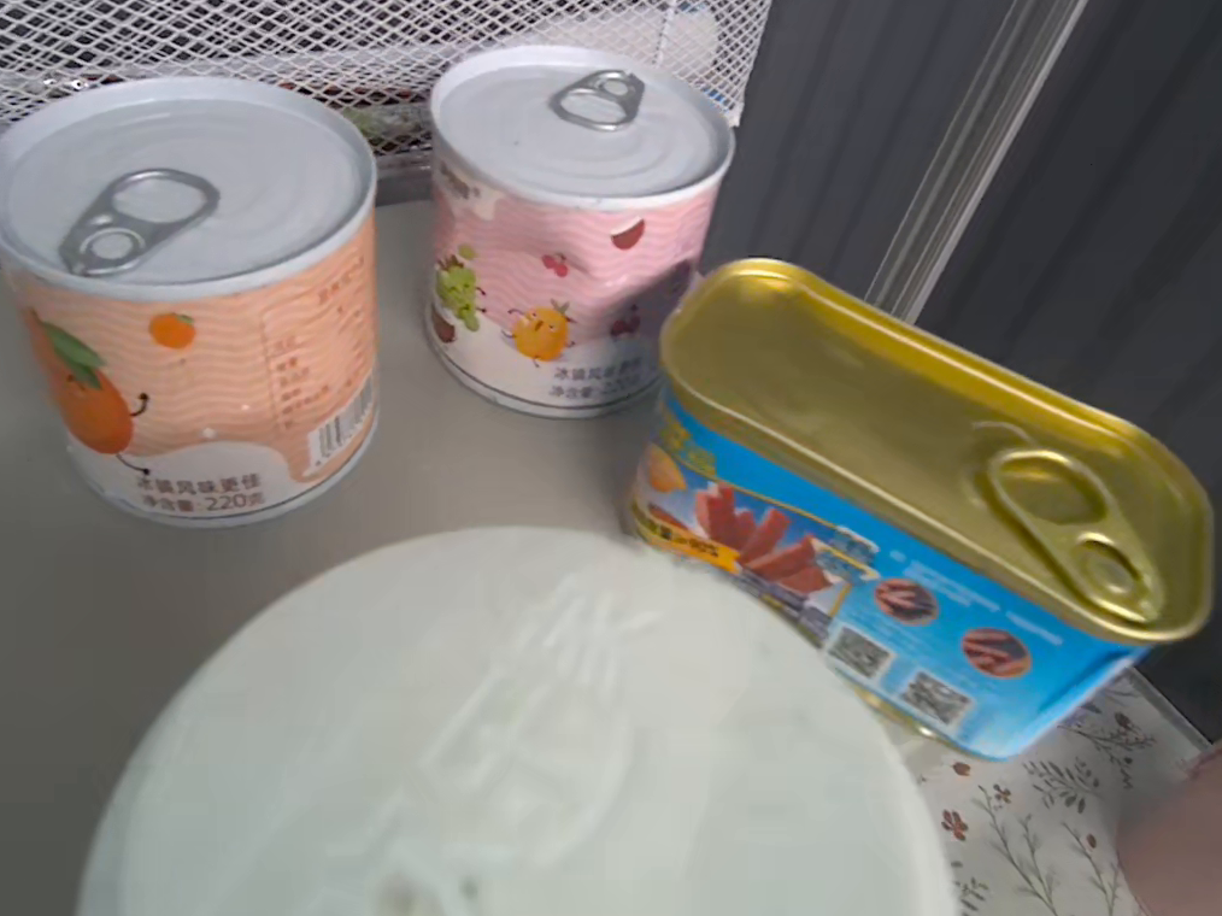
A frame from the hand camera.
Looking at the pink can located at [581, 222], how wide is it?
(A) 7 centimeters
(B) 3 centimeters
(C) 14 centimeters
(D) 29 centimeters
A
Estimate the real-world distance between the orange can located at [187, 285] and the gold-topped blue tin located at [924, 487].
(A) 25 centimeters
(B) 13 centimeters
B
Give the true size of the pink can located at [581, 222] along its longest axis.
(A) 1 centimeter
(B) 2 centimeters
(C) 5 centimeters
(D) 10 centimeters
D
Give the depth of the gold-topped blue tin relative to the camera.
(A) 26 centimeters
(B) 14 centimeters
B
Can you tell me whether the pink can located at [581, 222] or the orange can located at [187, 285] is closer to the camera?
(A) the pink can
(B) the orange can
B
